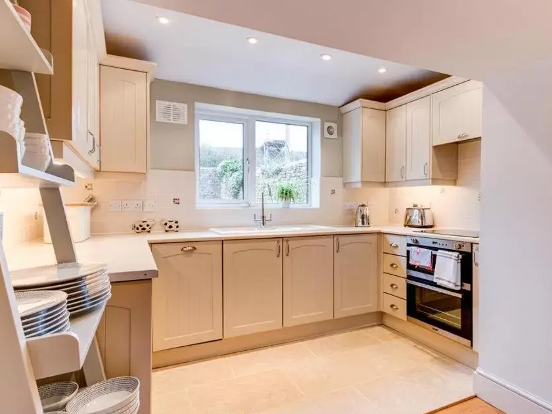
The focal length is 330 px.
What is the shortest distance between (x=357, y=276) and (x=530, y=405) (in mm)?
1565

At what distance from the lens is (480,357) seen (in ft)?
6.35

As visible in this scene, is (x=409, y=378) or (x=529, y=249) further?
(x=409, y=378)

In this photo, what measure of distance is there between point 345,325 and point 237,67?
2479 millimetres

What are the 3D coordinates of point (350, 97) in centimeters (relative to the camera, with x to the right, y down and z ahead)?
(80, -116, 348)

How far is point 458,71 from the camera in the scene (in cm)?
172

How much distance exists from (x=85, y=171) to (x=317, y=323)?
85.1 inches

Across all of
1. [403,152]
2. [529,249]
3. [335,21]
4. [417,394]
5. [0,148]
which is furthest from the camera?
[403,152]

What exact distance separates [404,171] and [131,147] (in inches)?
96.1

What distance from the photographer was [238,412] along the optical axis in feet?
6.21

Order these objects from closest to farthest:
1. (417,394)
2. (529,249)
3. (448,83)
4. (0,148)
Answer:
(0,148)
(529,249)
(417,394)
(448,83)

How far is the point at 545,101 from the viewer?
1588 millimetres

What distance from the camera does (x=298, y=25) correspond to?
4.24 feet

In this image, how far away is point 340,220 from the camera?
3.69 m

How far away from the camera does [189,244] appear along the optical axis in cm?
248

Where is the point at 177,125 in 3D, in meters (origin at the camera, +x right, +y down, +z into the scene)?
(-0.88, -0.73, 3.04)

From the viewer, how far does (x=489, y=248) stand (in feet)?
6.16

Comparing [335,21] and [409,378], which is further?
[409,378]

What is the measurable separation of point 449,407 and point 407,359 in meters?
0.60

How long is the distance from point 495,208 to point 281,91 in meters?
2.18

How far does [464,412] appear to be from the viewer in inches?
70.5

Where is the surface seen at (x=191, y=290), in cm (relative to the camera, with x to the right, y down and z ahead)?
(-62, 61, 248)
